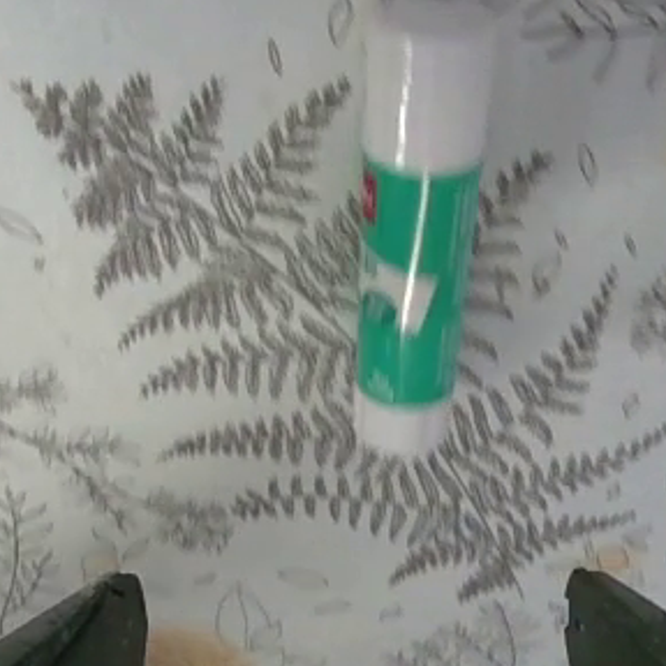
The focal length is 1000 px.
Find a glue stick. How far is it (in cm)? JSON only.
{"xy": [426, 40], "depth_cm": 15.0}
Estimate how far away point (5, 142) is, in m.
0.170
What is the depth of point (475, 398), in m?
0.212
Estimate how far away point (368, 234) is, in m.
0.177
